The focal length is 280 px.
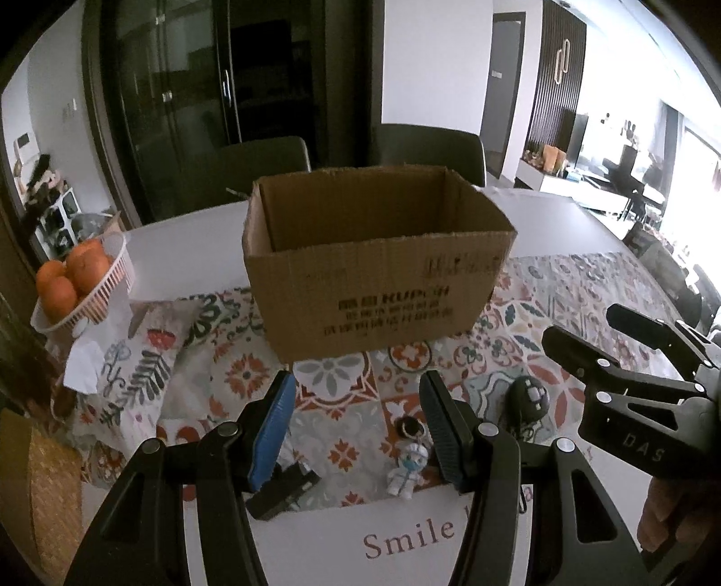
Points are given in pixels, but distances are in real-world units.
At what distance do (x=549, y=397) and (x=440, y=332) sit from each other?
5.88 inches

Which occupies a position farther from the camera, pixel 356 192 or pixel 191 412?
pixel 356 192

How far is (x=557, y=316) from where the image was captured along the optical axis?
0.338 meters

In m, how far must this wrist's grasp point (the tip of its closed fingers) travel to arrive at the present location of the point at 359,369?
0.162

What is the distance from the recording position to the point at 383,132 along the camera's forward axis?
684 mm

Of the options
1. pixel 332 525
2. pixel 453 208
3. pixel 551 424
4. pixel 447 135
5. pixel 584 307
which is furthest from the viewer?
pixel 447 135

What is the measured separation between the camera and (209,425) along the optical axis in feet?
0.781

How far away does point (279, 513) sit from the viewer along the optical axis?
0.185 metres

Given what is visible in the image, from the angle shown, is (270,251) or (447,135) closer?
(270,251)

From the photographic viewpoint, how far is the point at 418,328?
0.288m

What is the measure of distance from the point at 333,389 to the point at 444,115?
149.0 cm

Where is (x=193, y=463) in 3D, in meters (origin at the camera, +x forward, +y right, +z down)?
(0.062, -0.049, 0.047)

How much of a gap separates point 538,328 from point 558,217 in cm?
45.3

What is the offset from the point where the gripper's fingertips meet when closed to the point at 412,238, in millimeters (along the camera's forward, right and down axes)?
(62, 40, -83)

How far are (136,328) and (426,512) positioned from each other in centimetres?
34.9

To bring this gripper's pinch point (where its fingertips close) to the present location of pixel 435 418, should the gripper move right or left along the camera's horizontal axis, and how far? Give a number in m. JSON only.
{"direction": "right", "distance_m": 0.029}

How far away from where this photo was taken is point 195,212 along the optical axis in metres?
0.537

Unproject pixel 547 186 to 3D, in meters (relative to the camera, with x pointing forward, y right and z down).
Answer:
(1.938, 1.748, -1.102)

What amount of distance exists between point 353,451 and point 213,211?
56.0 centimetres

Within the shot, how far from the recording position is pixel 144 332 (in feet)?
0.791

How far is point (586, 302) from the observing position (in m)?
0.359

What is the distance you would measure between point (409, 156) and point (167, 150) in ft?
4.328

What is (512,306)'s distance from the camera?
35.0 cm

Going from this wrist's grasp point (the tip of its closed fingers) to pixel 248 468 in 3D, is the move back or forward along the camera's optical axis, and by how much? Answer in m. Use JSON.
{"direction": "back", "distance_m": 0.067}

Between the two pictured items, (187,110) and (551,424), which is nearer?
(551,424)

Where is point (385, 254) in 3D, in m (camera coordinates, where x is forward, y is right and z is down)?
(0.199, 0.020, -0.038)

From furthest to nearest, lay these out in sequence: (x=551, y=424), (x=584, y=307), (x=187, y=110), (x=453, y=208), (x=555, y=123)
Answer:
(x=555, y=123) → (x=187, y=110) → (x=584, y=307) → (x=453, y=208) → (x=551, y=424)
